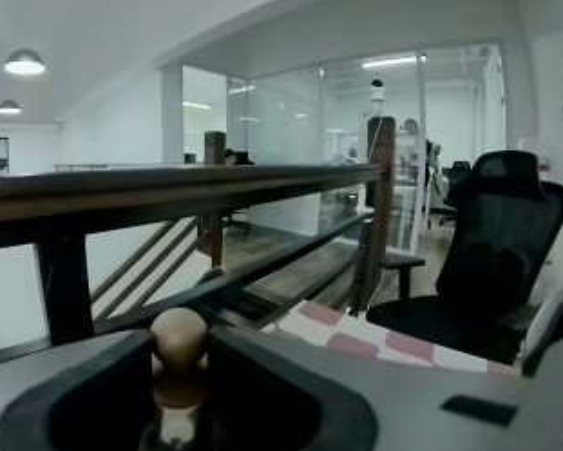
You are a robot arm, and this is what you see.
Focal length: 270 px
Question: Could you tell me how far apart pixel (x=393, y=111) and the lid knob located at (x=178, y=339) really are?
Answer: 12.9ft

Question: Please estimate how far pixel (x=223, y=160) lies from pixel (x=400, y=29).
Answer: 7.4ft

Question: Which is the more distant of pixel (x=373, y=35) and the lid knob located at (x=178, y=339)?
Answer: pixel (x=373, y=35)

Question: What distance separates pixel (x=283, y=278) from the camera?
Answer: 8.8ft

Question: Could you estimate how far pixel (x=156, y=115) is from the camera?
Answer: 9.2ft

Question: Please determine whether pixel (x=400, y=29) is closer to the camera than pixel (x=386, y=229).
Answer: no

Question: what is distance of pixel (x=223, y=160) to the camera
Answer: 7.9ft

